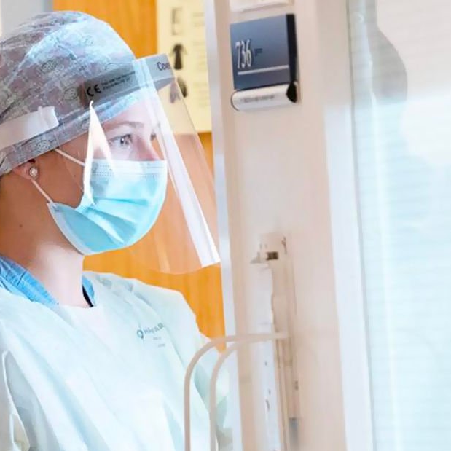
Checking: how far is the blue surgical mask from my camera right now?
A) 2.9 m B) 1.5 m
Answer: B) 1.5 m
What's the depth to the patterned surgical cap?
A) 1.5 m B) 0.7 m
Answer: A) 1.5 m
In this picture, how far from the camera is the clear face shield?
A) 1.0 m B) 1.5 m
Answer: B) 1.5 m
